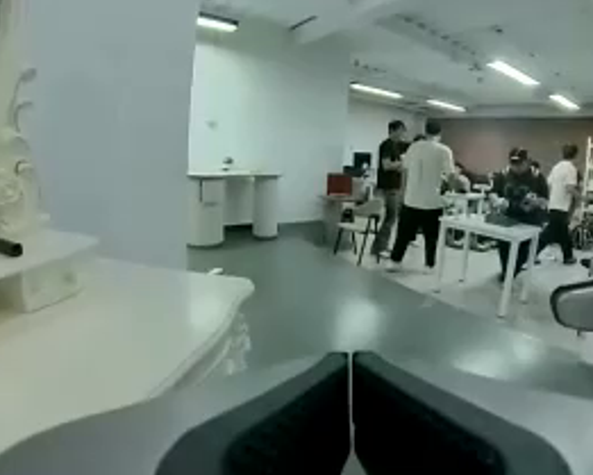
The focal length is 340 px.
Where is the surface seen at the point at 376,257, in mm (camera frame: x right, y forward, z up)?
(969, 4171, -263)

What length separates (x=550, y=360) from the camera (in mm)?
1605

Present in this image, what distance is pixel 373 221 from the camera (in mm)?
4331

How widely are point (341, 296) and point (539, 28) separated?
3568mm

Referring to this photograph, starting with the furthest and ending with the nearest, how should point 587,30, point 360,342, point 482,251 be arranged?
point 482,251
point 587,30
point 360,342

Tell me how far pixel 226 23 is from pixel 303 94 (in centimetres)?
152.9

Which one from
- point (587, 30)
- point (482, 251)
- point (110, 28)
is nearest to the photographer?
point (110, 28)

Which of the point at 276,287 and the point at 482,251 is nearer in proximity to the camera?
the point at 276,287

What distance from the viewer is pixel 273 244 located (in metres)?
3.985

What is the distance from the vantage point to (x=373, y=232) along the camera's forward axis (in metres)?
4.382

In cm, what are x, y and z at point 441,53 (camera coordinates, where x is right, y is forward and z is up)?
(180.0, 368.9, 231.1)

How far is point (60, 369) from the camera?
0.405 metres

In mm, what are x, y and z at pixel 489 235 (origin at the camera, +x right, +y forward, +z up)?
(1694, 2754, -12)

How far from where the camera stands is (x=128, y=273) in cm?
75.2

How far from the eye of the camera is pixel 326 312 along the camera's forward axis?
92.34 inches

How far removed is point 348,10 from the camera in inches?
112.45

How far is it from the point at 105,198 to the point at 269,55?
3.721m

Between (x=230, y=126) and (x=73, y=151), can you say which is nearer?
(x=73, y=151)

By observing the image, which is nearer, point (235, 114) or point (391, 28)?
point (391, 28)

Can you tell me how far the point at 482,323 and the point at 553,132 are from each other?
4615 millimetres

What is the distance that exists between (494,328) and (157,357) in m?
2.220

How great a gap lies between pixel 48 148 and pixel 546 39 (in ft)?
15.395

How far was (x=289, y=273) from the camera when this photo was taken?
3.064 metres
